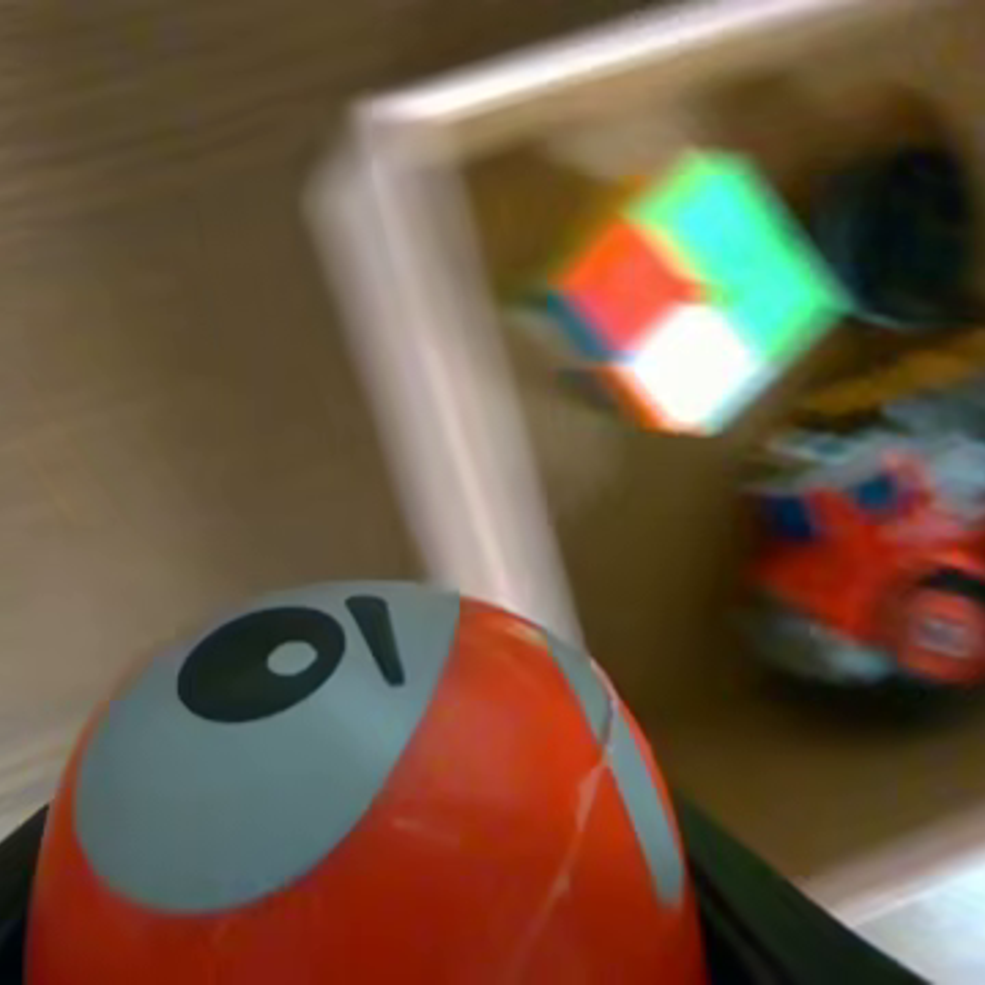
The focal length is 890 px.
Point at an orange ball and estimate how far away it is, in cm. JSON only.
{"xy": [362, 805], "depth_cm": 5.8}
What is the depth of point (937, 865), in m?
0.19
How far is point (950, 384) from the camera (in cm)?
24.6
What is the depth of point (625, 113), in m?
0.26
